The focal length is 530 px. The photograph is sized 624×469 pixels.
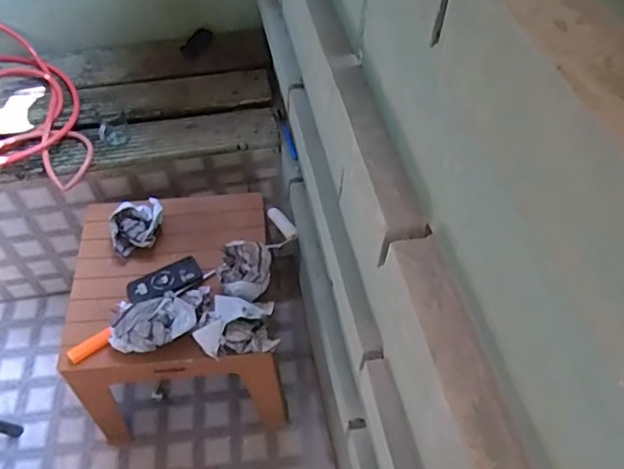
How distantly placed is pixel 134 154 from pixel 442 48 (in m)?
1.192

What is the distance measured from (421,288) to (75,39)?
1.425 m

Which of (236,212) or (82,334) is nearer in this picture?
(82,334)

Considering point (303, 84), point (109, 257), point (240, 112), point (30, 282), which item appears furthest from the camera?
point (30, 282)

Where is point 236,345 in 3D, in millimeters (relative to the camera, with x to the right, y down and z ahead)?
(-156, 230, 1101)

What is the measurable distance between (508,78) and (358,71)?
440 millimetres

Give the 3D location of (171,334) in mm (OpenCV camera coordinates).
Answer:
(-292, 208, 1105)

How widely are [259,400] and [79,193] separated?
726mm

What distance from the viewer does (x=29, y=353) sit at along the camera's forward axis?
5.365ft

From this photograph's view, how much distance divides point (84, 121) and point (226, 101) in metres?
0.390

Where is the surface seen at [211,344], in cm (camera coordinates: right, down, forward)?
(-20.6, 22.6, 109.4)

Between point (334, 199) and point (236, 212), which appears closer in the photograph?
point (334, 199)

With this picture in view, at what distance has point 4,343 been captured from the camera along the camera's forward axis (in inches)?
64.92

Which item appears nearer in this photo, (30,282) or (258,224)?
(258,224)

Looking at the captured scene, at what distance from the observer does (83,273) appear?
48.51 inches

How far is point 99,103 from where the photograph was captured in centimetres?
148.4

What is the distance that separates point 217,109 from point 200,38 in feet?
0.808

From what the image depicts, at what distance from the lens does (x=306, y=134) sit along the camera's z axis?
107.2cm

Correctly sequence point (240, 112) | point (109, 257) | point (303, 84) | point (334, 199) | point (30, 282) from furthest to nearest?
point (30, 282) → point (240, 112) → point (109, 257) → point (303, 84) → point (334, 199)

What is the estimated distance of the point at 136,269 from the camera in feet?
4.180

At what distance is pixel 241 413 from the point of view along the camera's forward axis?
152.6 centimetres

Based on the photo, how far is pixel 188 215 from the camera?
1353 millimetres

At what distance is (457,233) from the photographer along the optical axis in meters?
0.477
